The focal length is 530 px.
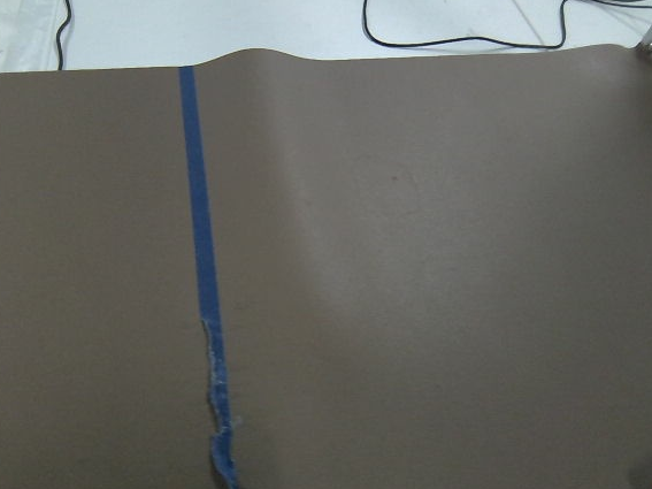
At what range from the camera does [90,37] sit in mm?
530

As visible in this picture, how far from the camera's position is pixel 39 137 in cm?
31.8

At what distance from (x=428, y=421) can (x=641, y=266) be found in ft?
0.633

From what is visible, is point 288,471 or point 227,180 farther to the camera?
point 227,180

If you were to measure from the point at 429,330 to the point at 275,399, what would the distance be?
9.4 cm

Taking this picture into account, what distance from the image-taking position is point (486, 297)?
31.4 cm

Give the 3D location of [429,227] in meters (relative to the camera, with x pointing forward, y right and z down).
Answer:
(0.337, 0.065, -0.011)

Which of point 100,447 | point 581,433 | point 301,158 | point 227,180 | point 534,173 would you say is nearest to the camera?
point 100,447

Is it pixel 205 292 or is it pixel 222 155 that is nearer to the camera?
pixel 205 292

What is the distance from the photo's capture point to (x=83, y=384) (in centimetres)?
24.3

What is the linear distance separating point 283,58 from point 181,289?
20.8 cm

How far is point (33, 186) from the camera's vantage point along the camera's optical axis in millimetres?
298

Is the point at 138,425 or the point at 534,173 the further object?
the point at 534,173

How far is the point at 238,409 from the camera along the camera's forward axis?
251 millimetres

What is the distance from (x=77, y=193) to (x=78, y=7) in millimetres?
351

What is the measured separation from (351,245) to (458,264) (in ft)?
0.218

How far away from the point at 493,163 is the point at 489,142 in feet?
0.071

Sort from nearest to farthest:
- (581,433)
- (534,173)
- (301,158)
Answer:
1. (581,433)
2. (301,158)
3. (534,173)

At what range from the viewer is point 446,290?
0.312 m

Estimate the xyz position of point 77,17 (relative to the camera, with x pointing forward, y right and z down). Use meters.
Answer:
(0.543, -0.252, -0.230)

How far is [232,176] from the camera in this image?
329mm

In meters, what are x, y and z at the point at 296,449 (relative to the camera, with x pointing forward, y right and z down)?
(0.245, -0.014, 0.095)

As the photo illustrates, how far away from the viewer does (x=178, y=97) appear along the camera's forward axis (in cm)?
35.8
